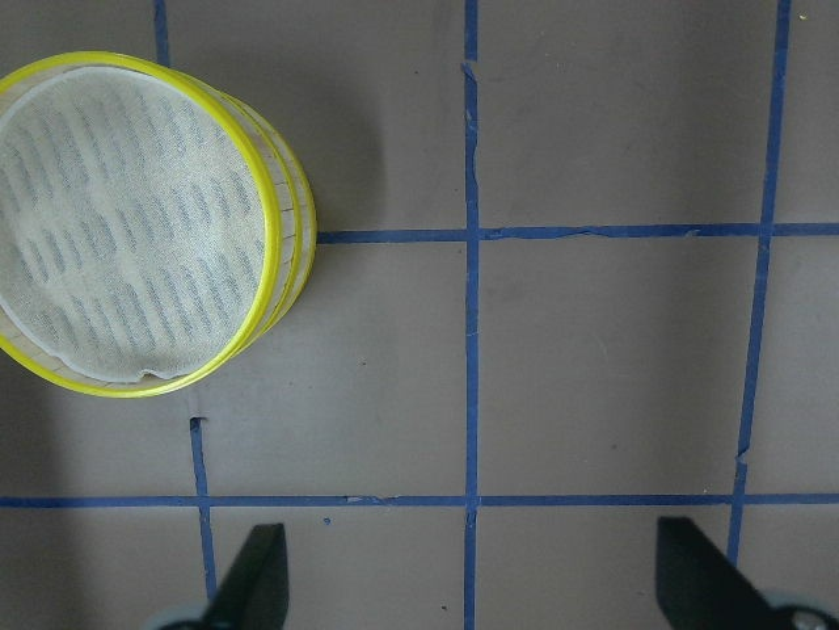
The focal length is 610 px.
The distance separating the steamer near (131, 222) from the fingertips is 0.35m.
